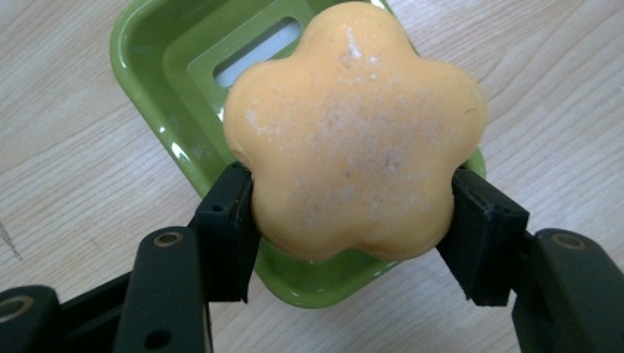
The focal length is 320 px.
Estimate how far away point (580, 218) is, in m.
0.15
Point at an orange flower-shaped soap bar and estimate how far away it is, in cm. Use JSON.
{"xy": [356, 118], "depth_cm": 7.3}
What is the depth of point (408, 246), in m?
0.08
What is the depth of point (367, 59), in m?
0.07
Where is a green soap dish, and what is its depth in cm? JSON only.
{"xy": [183, 41], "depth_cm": 13.0}
